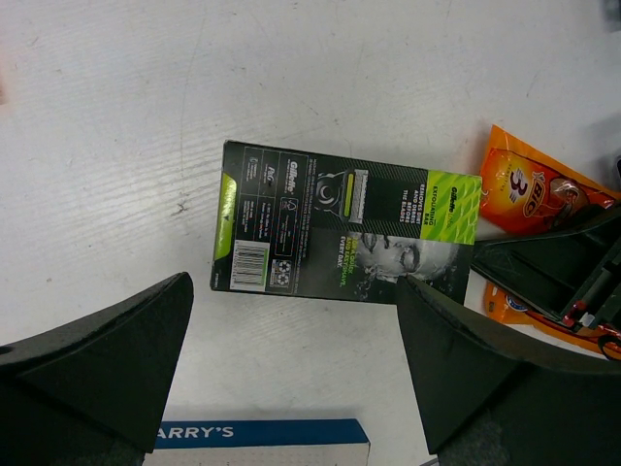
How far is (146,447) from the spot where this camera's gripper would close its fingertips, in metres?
0.07

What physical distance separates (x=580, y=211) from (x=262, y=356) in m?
0.30

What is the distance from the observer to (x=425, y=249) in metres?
0.26

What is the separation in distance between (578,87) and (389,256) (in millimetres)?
252

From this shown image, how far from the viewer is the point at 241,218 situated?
0.791 feet

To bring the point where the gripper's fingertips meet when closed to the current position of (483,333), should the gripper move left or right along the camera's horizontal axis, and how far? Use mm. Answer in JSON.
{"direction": "right", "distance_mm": 46}

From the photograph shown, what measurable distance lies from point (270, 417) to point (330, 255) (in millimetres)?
158

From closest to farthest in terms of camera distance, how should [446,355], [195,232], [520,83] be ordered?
[446,355] < [195,232] < [520,83]

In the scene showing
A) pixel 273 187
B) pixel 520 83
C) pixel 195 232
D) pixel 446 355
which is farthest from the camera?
pixel 520 83

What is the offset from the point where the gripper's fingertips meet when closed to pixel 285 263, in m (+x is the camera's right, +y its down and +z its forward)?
(-0.010, 0.000, 0.099)

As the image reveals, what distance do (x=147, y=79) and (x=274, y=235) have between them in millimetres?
150

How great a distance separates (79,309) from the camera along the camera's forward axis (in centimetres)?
28.0

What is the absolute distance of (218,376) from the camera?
1.000 feet

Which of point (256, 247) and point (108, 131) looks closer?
point (256, 247)

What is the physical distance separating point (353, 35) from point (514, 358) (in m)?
0.29

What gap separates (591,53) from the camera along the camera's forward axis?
0.34 meters

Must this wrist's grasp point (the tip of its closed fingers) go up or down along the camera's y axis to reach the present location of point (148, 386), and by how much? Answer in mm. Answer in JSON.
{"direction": "down", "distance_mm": 26}

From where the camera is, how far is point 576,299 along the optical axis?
26.2 centimetres

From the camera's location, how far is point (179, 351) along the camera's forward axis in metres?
0.14

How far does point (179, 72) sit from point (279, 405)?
0.894ft

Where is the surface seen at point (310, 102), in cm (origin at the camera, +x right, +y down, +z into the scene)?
(0.1, -10.5, 29.7)

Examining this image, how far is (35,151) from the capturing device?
265 mm

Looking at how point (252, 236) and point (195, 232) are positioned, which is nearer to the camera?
point (252, 236)

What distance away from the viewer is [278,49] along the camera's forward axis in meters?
0.29

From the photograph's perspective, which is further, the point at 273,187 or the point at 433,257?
the point at 433,257

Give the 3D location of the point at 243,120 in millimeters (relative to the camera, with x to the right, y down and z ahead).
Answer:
(-50, -88, 289)

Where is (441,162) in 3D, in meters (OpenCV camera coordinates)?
(0.112, -0.063, 0.322)
